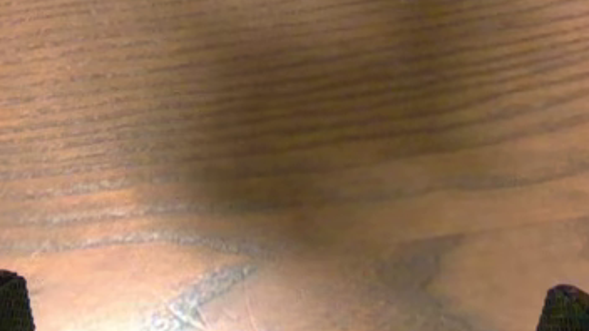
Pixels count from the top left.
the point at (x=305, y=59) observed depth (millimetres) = 211
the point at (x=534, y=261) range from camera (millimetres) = 205
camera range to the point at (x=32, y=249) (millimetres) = 198
